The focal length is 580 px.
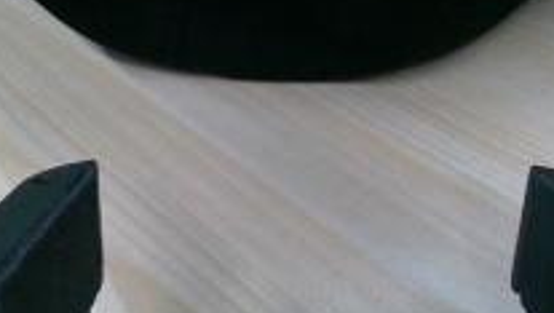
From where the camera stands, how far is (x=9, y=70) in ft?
0.585

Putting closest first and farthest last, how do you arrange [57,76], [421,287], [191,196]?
[421,287], [191,196], [57,76]

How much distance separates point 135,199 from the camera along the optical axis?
14.4 cm

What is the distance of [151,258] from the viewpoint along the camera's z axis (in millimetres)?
134

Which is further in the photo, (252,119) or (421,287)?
(252,119)

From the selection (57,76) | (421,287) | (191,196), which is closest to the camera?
(421,287)

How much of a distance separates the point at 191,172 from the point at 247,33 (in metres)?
0.039

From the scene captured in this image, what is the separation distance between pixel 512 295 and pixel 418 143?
42mm

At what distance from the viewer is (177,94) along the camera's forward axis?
0.535 ft

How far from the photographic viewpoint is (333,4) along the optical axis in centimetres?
14.2

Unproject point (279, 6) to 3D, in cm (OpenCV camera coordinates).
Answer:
(0.1, -3.7, 14.3)

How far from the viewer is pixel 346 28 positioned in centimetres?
14.7

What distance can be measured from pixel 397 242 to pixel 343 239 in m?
0.012

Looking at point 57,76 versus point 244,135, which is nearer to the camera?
point 244,135

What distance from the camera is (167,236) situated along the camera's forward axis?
5.39 inches

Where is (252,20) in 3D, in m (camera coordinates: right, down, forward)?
(-0.006, -0.035, 0.147)

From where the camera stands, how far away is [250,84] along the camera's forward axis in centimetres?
16.2

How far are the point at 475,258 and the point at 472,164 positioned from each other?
0.024m

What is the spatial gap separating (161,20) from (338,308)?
8.5cm

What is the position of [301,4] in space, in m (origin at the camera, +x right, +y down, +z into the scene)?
(0.006, -0.037, 0.142)

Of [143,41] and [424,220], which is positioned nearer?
[424,220]

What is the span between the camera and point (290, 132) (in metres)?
0.151
